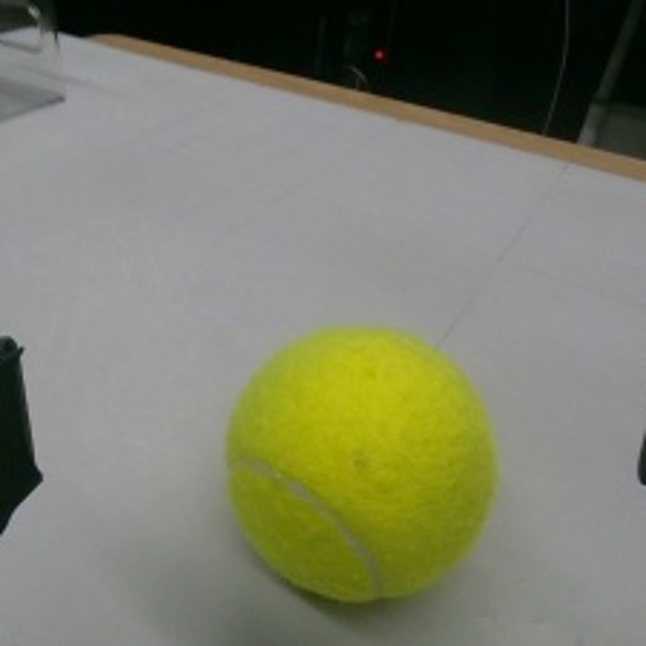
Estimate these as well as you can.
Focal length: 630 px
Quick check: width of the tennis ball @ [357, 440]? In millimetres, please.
Roughly 61 mm

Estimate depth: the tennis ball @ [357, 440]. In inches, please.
Roughly 5.0 in

